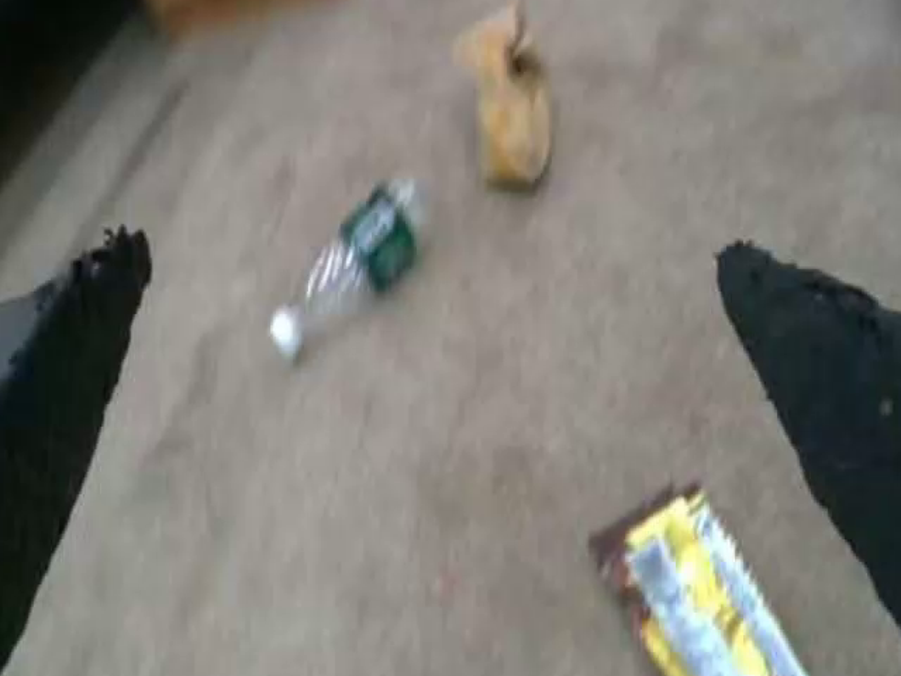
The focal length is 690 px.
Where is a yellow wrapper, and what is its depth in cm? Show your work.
Pixel: (711, 635)
Opposite edges: (646, 650), (756, 588)
Size in the image = √((756 − 646)² + (650 − 588)²) = 126 px
Physical size ≈ 6.8 cm
Distance = focal length × physical size / size in the image = 690 × 6.8 / 126 = 37.2 cm
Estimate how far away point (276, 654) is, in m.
0.486
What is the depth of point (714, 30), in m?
0.694
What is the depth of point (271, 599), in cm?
51.3
